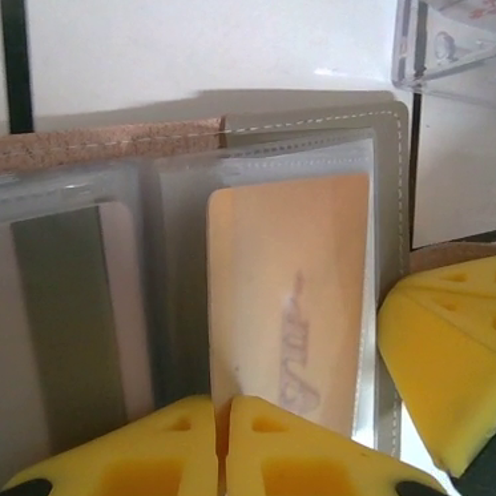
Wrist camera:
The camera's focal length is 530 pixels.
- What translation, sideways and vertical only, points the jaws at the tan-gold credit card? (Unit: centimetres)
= right by 1.2 and up by 2.6
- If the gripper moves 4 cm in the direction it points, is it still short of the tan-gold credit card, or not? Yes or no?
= No.
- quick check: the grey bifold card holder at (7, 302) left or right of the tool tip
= left
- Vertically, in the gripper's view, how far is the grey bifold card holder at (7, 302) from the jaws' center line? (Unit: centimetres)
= up by 3.2
